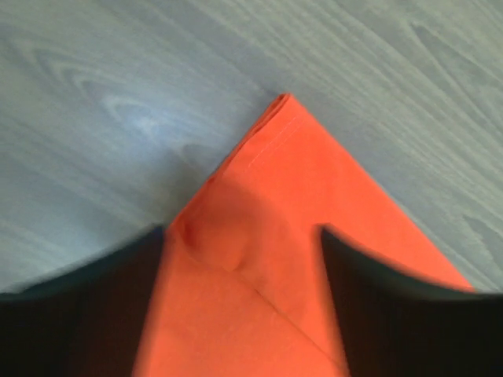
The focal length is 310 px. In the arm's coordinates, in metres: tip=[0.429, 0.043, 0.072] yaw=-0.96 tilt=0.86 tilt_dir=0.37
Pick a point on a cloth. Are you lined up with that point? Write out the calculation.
Cloth: pixel (241, 308)
Where the gripper would land if lowered vertically: (222, 218)
Gap right in the image ≈ 0.012 m
Gap up in the image ≈ -0.062 m
Image right, in the arm's axes = (cos(yaw), sin(yaw)) = (cos(-0.96), sin(-0.96)) = (0.574, -0.819)
Image up, in the arm's axes = (-sin(yaw), cos(yaw)) = (0.819, 0.574)
Move = gap right × image right + gap up × image up = 0.012 × (0.574, -0.819) + (-0.062) × (0.819, 0.574) = (-0.044, -0.045) m
Target = tip + move = (0.429, 0.043) + (-0.044, -0.045) = (0.385, -0.002) m
Length of the move = √((-0.044)² + (-0.045)²) = 0.063 m
Lined up (within 0.02 m)? 0.063 ≥ 0.02, so no
